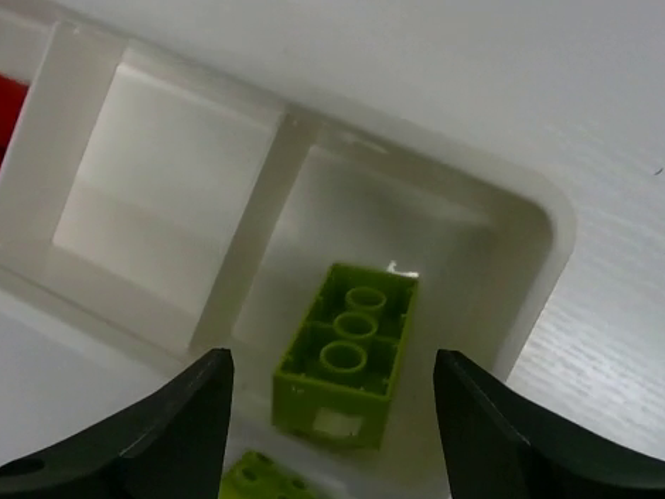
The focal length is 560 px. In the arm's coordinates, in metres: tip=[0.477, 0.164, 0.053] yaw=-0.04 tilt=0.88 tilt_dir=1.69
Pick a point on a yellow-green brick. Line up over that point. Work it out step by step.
Yellow-green brick: pixel (345, 355)
Where the gripper would land: (334, 363)
Error right in the picture ≈ 0.002 m
Error up in the picture ≈ 0.001 m
Picture right, in the arm's axes = (cos(yaw), sin(yaw)) = (cos(-0.04), sin(-0.04)) = (0.999, -0.040)
Picture up, in the arm's axes = (-sin(yaw), cos(yaw)) = (0.040, 0.999)
Move = error right × picture right + error up × picture up = 0.002 × (0.999, -0.040) + 0.001 × (0.040, 0.999) = (0.002, 0.001) m
New position = tip + move = (0.477, 0.164) + (0.002, 0.001) = (0.479, 0.165) m
Distance to move = √(0.002² + 0.001²) = 0.002 m
Lined up to begin with (within 0.02 m)? 0.002 < 0.02, so yes
